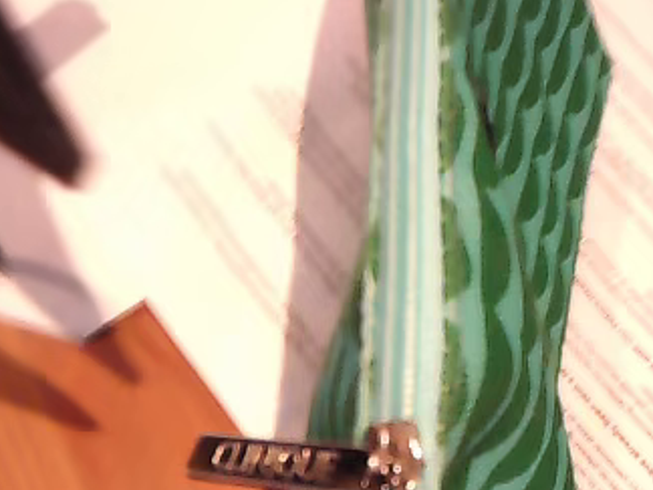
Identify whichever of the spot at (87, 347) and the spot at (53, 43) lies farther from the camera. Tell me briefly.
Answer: The farther one is the spot at (53, 43).
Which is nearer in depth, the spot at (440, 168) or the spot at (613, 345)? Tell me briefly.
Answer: The spot at (440, 168).
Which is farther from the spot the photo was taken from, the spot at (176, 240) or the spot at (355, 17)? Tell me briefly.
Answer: The more distant is the spot at (355, 17).
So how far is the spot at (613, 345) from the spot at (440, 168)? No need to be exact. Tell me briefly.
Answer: roughly 7 inches
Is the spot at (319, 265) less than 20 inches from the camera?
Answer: Yep.
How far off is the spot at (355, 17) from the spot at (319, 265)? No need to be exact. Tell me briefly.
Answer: Straight line: 4 inches.
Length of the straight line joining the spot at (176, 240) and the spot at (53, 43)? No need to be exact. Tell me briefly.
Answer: My estimate is 3 inches.
